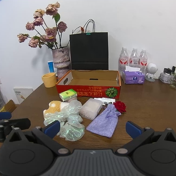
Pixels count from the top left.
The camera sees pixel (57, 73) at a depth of 780 mm.
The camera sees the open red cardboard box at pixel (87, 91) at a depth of 491 mm.
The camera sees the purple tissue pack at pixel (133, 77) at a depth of 593 mm.
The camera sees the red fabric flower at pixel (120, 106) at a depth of 384 mm.
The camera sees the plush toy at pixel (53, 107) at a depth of 374 mm.
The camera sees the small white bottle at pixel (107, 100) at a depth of 437 mm.
